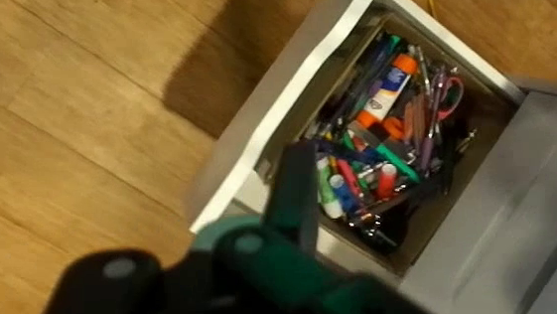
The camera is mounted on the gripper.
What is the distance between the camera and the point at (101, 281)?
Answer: 11 cm.
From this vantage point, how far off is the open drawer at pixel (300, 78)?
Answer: 77 cm.
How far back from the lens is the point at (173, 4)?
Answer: 118 cm.
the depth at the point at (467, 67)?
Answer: 83 cm.
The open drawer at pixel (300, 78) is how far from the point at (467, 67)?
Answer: 21 cm.
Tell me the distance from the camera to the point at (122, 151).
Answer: 121 cm.
